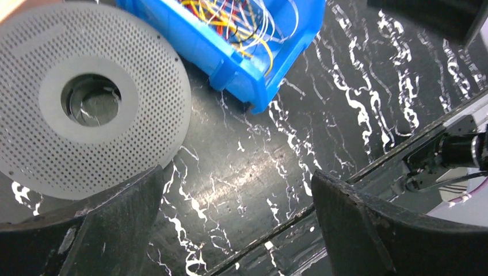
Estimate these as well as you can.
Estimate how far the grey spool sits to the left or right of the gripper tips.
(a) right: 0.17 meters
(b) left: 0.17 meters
(b) left: 0.17 meters
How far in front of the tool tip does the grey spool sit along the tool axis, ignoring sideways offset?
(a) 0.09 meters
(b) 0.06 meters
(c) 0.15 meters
(c) 0.15 meters
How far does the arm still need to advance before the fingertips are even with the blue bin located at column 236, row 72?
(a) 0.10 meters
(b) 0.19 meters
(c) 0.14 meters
(c) 0.14 meters
